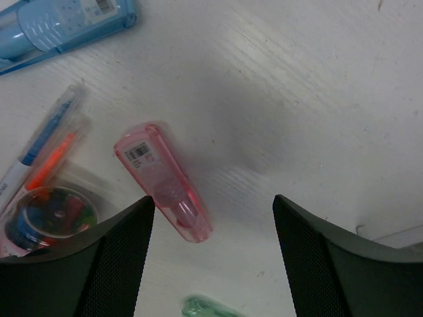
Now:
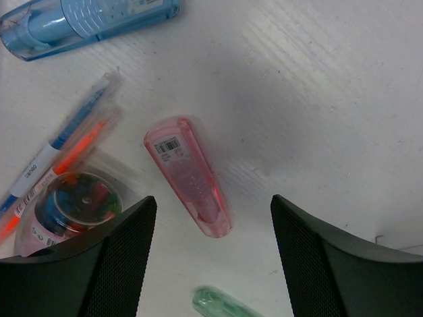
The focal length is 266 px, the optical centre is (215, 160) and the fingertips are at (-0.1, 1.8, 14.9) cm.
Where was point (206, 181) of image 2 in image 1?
[180, 185]
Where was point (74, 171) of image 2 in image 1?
[47, 186]
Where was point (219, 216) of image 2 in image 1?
[198, 219]
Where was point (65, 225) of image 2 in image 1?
[37, 240]
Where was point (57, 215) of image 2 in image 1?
[28, 231]
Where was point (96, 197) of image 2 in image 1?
[70, 210]
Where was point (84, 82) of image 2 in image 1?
[50, 96]
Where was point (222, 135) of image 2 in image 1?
[192, 138]
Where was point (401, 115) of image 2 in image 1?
[361, 104]
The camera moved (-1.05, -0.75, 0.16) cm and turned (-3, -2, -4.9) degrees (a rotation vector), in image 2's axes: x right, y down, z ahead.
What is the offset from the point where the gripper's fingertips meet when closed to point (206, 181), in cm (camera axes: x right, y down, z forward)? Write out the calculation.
Same point in image 1: (180, 185)
Lens distortion: small
Corrected for the turn = (180, 185) rotated by (3, 2, 4.9) degrees = (188, 168)
Shift in x = 188 − 206 = -18 px
Pixels from centre = 188 − 215 = -27 px
Depth = (focal length × move right − pixels from centre × move ahead) / shift = (266 × (-1.05) − (-27) × 0.16) / (-18) = (-279.3 − (-4.32)) / (-18) = -274.98 / (-18) = 15.3 cm
Right of the camera = (x − centre x) × depth / focal length = (206 − 215) × 15.3 / 266 = -0.5 cm
Down from the camera = (y − centre y) × depth / focal length = (181 − 160) × 15.3 / 266 = 1.2 cm
Offset = (right, down, depth) − fingertips = (-0.5, 1.2, 15.3) − (-0.1, 1.8, 14.9) = (-0.4, -0.6, 0.4) cm
Would closing now pinch that exact spot? maybe
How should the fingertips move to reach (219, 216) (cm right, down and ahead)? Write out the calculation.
Same point in image 1: (198, 219)
Lens distortion: small
Corrected for the turn = (198, 219) rotated by (3, 2, 4.9) degrees = (203, 203)
Shift in x = 203 − 219 = -16 px
Pixels from centre = 203 − 215 = -12 px
Depth = (focal length × move right − pixels from centre × move ahead) / shift = (266 × (-1.05) − (-12) × 0.16) / (-16) = (-279.3 − (-1.92)) / (-16) = -277.38 / (-16) = 17.3 cm
Right of the camera = (x − centre x) × depth / focal length = (219 − 215) × 17.3 / 266 = 0.3 cm
Down from the camera = (y − centre y) × depth / focal length = (216 − 160) × 17.3 / 266 = 3.6 cm
Offset = (right, down, depth) − fingertips = (0.3, 3.6, 17.3) − (-0.1, 1.8, 14.9) = (0.4, 1.8, 2.4) cm
Would closing now pinch that exact spot? no
